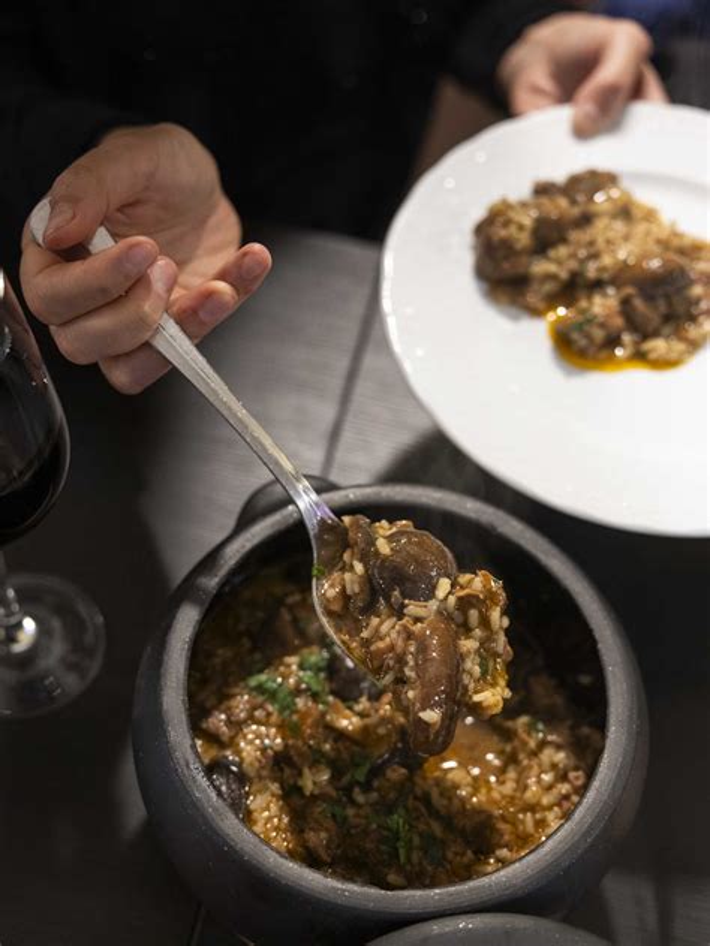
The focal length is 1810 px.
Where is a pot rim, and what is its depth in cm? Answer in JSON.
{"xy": [417, 897], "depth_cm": 58.8}
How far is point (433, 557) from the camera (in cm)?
64.7
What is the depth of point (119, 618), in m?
0.768
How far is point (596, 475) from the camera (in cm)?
79.8
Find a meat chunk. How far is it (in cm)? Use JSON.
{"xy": [435, 686], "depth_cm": 62.1}
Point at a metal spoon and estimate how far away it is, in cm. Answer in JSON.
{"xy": [246, 427], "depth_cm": 66.6}
